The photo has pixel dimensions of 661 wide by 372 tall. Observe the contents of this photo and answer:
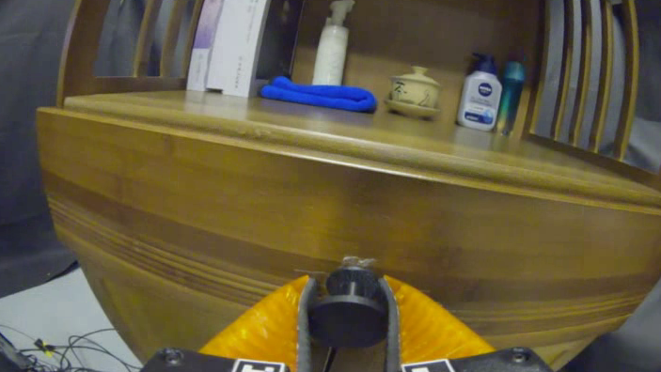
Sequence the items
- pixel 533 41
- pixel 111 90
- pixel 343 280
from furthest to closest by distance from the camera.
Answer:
1. pixel 533 41
2. pixel 111 90
3. pixel 343 280

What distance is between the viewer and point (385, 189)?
0.137 metres

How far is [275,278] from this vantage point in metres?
0.158

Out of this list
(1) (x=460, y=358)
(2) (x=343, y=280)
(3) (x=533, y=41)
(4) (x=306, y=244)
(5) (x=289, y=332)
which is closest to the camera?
(1) (x=460, y=358)

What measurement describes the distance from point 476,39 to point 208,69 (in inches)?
16.59

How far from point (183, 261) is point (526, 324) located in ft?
0.756

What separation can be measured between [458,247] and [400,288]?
4.0cm

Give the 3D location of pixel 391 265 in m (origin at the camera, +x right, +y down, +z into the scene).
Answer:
(0.030, 0.047, 0.147)

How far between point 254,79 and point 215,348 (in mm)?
344

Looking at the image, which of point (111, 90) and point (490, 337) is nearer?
point (490, 337)

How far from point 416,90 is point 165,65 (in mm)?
337

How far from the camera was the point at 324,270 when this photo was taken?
0.499ft

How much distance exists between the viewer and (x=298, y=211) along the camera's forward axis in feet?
0.477

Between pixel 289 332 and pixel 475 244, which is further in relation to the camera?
pixel 475 244

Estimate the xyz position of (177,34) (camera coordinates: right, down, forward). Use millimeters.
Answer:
(-201, -215, 301)

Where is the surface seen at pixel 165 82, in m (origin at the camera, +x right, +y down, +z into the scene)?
(-0.210, -0.143, 0.317)

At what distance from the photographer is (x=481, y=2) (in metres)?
0.375

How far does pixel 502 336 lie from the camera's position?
15.8cm

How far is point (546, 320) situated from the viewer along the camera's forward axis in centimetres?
15.3

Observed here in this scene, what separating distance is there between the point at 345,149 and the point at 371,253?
0.198 ft

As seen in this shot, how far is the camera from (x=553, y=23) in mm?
322

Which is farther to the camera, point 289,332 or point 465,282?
point 465,282

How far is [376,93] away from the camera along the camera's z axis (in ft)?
1.533
